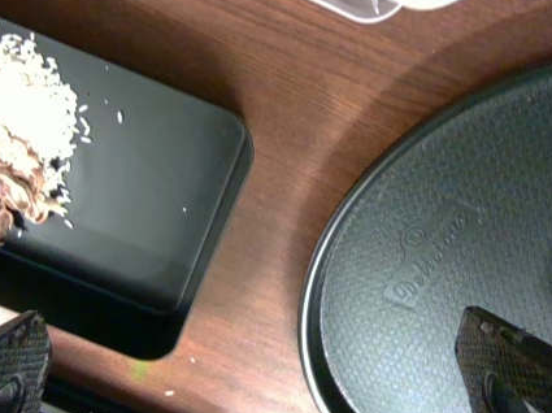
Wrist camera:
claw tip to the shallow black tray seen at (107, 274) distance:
25 cm.
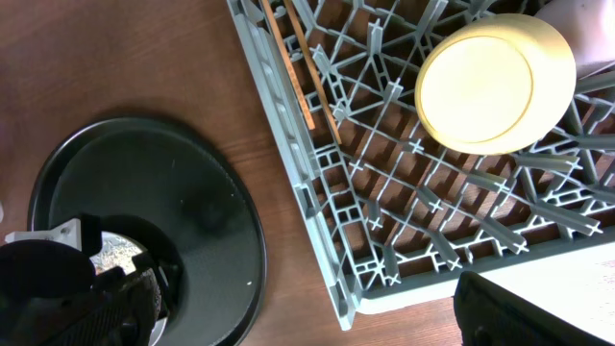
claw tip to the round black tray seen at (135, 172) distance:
40 cm.
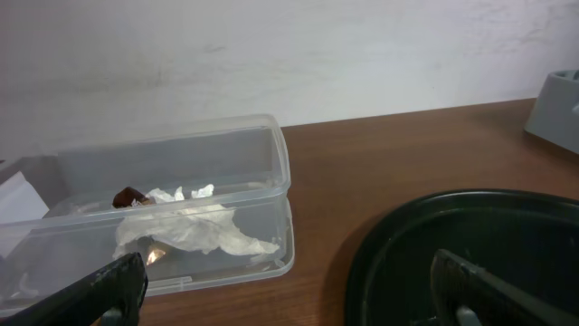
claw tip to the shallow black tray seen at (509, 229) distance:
34 cm.
